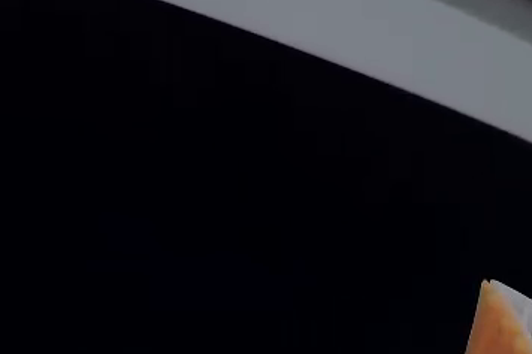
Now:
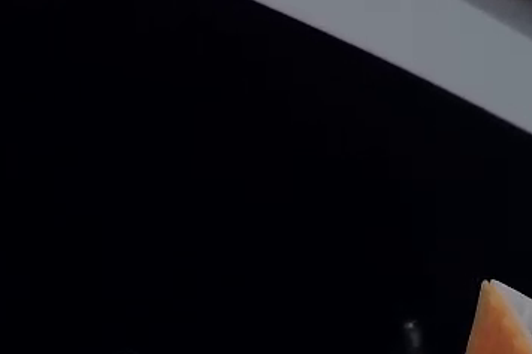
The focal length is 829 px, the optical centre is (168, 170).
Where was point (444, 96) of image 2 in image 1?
[477, 127]
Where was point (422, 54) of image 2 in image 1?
[453, 85]
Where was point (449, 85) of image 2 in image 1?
[482, 115]
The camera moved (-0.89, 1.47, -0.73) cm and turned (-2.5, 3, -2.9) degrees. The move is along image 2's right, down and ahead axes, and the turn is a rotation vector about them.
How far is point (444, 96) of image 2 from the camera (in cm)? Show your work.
Same point in image 1: (477, 127)
Lens distortion: too large to triangulate
Depth by eye ≈ 92.5 cm
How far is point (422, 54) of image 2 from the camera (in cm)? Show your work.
Same point in image 1: (453, 85)
Lens distortion: too large to triangulate
Depth by eye ≈ 97.5 cm
